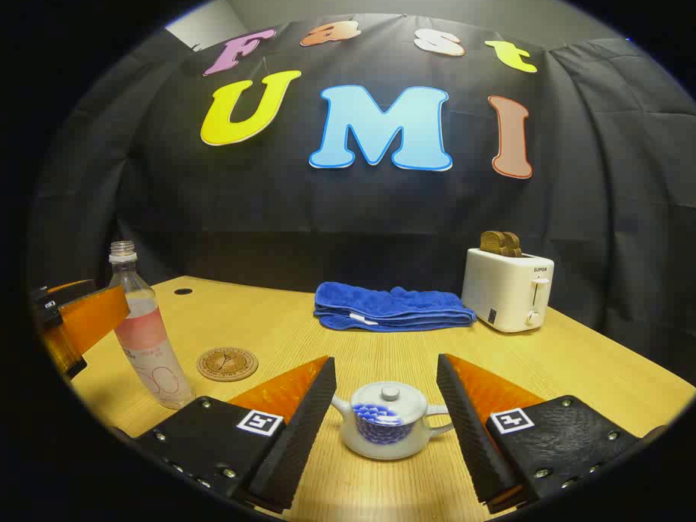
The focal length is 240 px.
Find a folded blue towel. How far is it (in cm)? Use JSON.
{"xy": [391, 308], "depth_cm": 47.9}
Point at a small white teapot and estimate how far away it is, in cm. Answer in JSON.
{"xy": [388, 421], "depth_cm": 12.4}
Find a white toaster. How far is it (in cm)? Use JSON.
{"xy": [509, 289], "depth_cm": 40.7}
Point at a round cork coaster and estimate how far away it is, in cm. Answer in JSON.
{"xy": [228, 363], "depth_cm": 24.9}
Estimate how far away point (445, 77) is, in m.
0.57
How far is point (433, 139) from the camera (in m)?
0.58
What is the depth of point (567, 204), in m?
0.60
